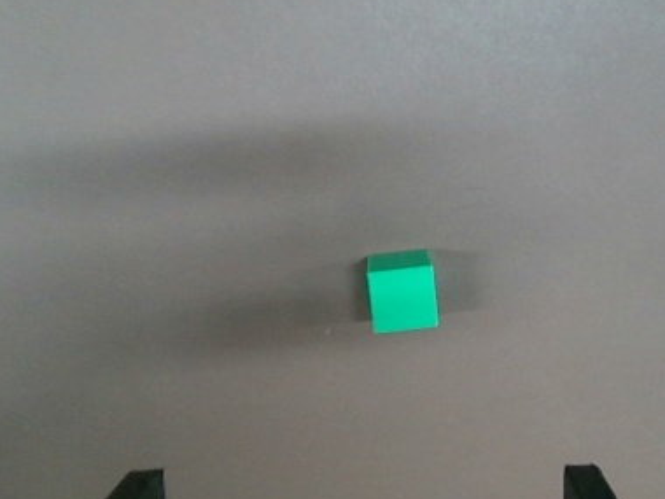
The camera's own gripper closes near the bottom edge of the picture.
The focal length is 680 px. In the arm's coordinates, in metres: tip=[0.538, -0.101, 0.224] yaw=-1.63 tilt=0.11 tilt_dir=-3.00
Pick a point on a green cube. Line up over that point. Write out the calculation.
Green cube: at (403, 293)
Going straight down, the gripper lands at: (378, 245)
Error right in the picture ≈ 0.014 m
Error up in the picture ≈ -0.019 m
Picture right, in the arm's axes = (cos(yaw), sin(yaw)) = (cos(-1.63), sin(-1.63)) = (-0.059, -0.998)
Picture up, in the arm's axes = (-sin(yaw), cos(yaw)) = (0.998, -0.059)
Move = error right * picture right + error up * picture up = 0.014 * (-0.059, -0.998) + (-0.019) * (0.998, -0.059) = (-0.020, -0.013) m
Target = tip + move = (0.538, -0.101) + (-0.020, -0.013) = (0.518, -0.114) m
Distance to move = sqrt((-0.020)^2 + (-0.013)^2) = 0.024 m
Lined up to begin with (within 0.02 m)? 0.024 >= 0.02, so no
